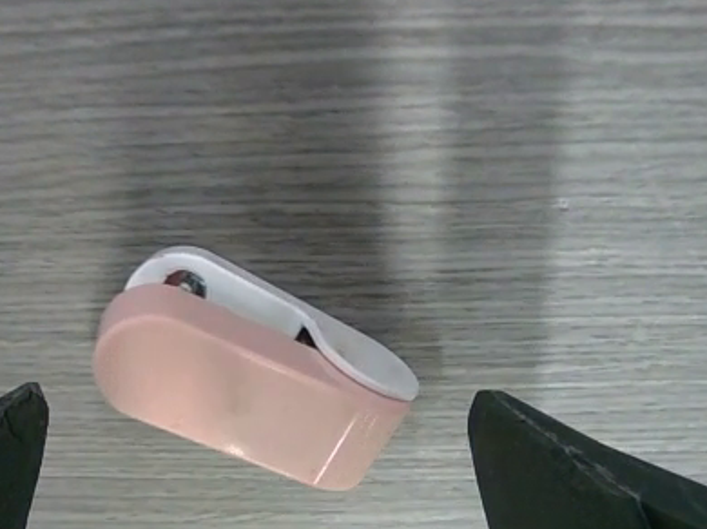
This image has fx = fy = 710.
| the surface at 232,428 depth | 13.1 centimetres |
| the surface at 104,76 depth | 14.9 centimetres |
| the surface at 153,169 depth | 15.4 centimetres |
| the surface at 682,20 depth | 15.2 centimetres |
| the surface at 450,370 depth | 16.9 centimetres |
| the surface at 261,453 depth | 13.4 centimetres |
